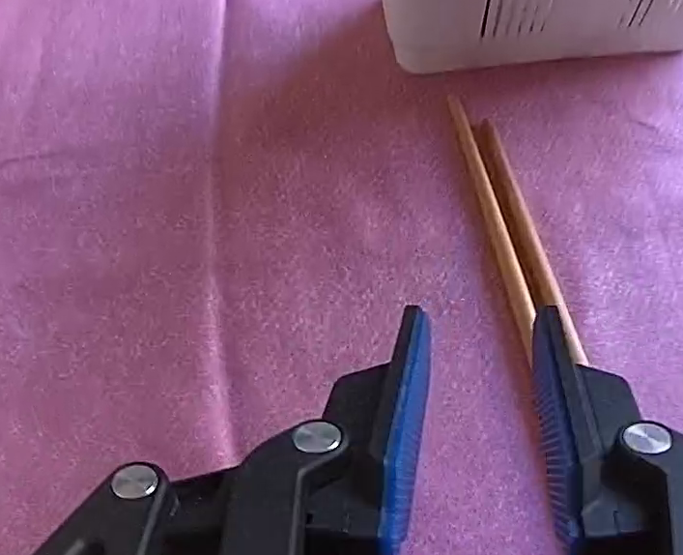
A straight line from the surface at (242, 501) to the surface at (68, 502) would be 13.7 cm long.
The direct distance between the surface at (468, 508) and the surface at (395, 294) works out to 7.0 cm.
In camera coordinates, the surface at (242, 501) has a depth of 7.3 cm.
